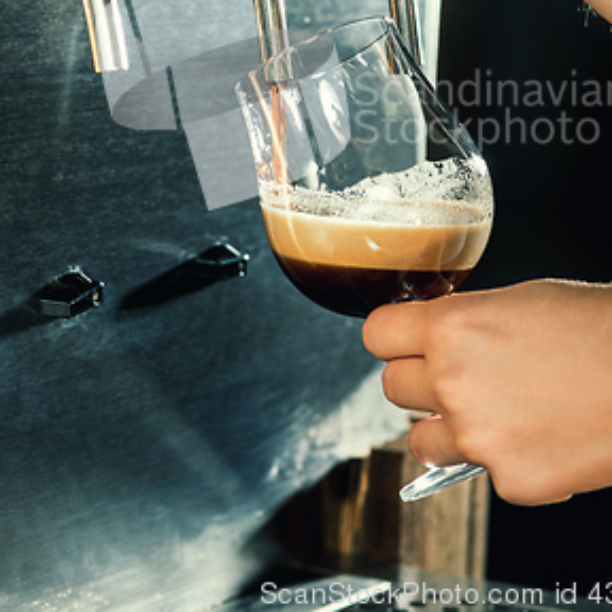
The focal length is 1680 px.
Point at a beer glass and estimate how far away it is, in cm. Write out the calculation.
Pixel: (364, 179)
Edge pixels: (317, 35), (466, 477)
Size in the image = √((466 − 317)² + (477 − 35)²) = 466 px
Actual size ≈ 17.5 cm
Depth = focal length × actual size ÷ size in the image = 1680 × 17.5 ÷ 466 = 63.1 cm
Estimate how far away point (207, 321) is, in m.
0.84
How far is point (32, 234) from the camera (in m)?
0.73
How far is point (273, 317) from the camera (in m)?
0.89
